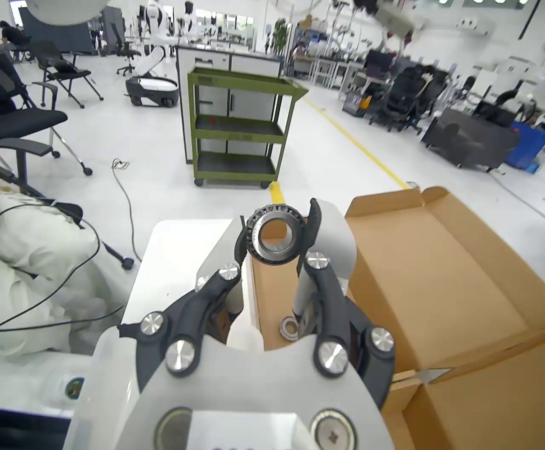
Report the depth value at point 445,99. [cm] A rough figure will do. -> 317
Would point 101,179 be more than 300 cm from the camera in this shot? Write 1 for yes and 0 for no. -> 0
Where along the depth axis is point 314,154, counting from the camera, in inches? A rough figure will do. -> 89
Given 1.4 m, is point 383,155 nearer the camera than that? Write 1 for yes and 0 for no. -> 0
